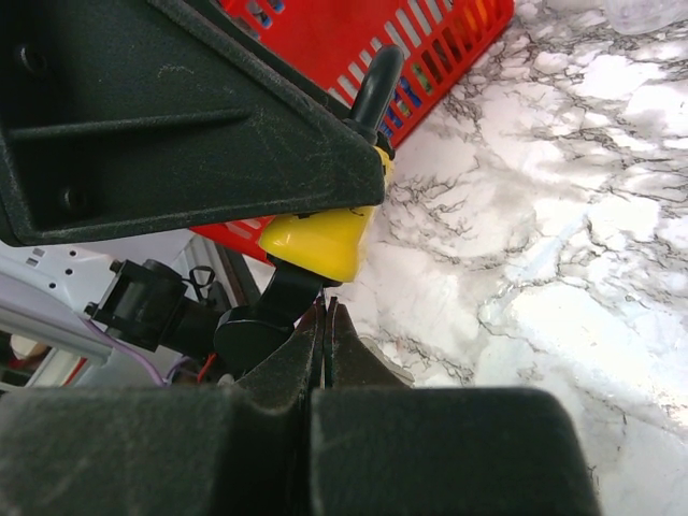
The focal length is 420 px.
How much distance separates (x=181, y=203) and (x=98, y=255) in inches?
14.85

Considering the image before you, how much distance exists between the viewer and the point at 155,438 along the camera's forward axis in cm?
3.2

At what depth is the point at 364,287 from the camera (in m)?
0.396

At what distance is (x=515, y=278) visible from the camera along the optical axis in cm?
29.7

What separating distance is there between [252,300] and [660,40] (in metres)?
0.463

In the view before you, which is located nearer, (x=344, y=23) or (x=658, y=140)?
(x=658, y=140)

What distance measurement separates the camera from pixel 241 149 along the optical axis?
97mm

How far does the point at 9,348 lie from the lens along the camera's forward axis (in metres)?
2.091

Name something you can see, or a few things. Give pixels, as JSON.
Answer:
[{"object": "black key", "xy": [249, 333]}]

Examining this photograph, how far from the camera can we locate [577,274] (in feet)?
0.881

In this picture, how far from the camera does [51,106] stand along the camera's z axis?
0.092 meters

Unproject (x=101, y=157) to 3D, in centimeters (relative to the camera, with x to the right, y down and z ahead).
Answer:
(-5.7, -2.4, 9.7)

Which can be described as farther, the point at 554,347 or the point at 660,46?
the point at 660,46

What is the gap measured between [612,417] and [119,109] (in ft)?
0.841

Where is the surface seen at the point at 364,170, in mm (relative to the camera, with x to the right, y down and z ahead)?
(4, -21, 97)

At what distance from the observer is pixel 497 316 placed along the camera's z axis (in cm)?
29.2

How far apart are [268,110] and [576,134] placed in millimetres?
305

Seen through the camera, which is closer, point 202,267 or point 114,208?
point 114,208
